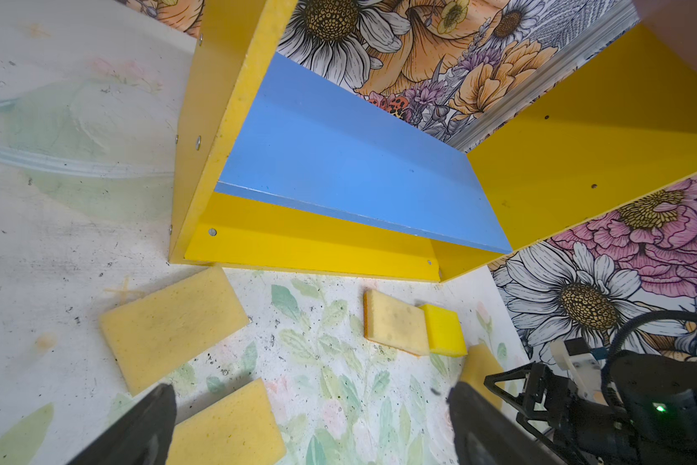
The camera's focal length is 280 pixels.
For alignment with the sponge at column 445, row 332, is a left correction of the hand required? no
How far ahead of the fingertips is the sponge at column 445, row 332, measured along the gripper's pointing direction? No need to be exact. 0.29 m
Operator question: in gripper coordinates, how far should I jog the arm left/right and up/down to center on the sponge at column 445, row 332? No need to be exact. 0.22 m to the right; 0.25 m down
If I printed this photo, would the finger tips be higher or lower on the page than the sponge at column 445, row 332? lower
